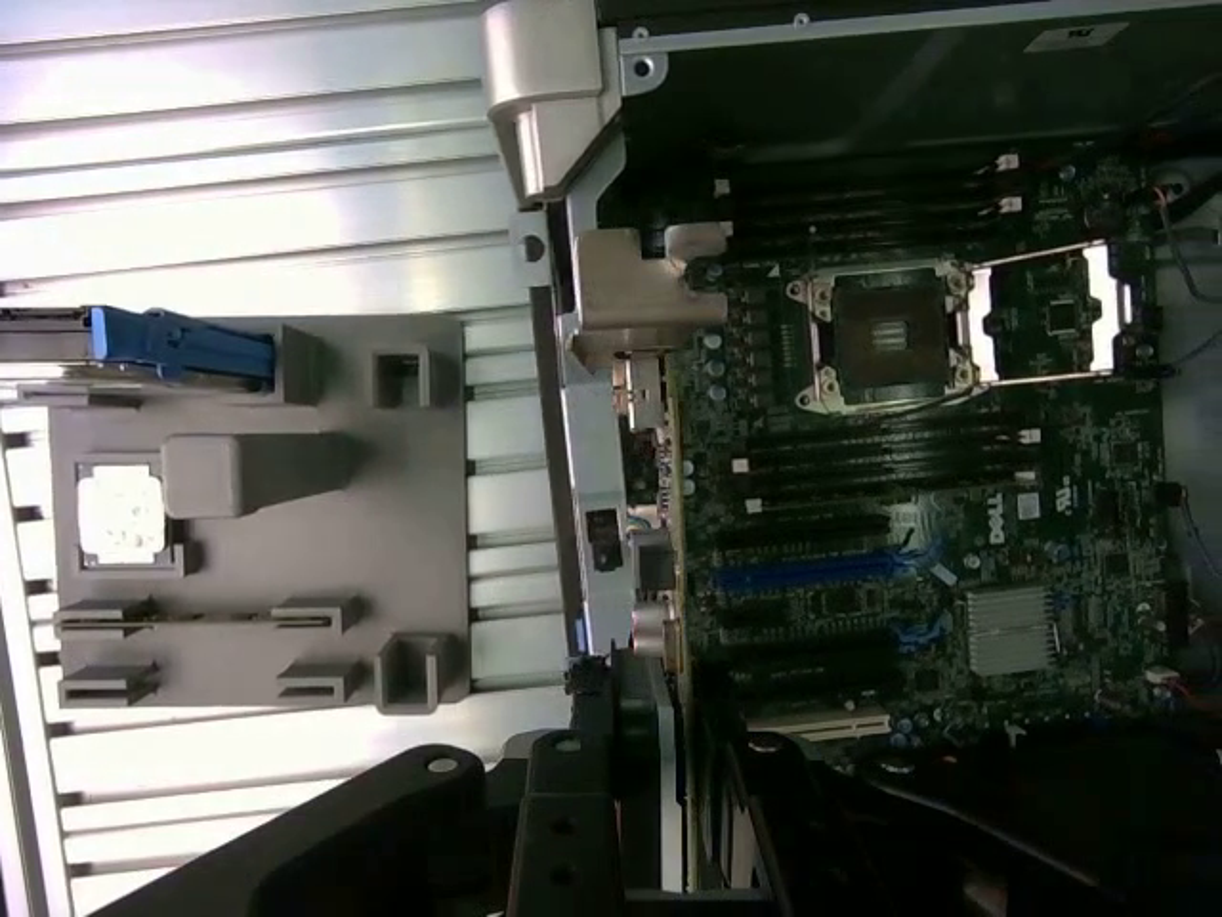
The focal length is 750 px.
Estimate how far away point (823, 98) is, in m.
0.297
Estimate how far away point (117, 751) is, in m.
0.411
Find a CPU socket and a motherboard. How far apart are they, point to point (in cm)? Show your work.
CPU socket: at (888, 325), depth ≈ 38.2 cm
Motherboard: at (913, 495), depth ≈ 38.8 cm
Offset in the image plane ≈ 8.8 cm
Depth offset = 38.8 - 38.2 = 0.6 cm
Distance = √(offset in the image plane² + depth offset²) = √(8.8² + 0.6²) = 8.8 cm
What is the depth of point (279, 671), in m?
0.400
